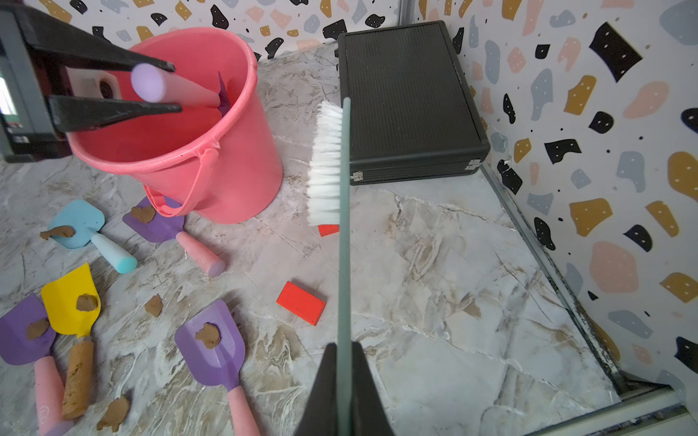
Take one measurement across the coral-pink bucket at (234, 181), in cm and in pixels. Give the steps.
Actual span ≈ 22.2 cm
Edges: (150, 198), (252, 51)
Apparent span = √((252 - 150)² + (198 - 51)²) = 179 px
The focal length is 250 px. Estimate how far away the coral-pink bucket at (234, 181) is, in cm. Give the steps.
Distance = focal length · actual span / apparent span = 250 · 22.2 / 179 = 31.0 cm
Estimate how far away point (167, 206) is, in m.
0.309
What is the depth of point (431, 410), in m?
0.274
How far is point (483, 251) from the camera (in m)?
0.339
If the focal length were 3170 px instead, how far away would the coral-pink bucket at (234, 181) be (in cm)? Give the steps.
Distance = focal length · actual span / apparent span = 3170 · 22.2 / 179 = 393.2 cm
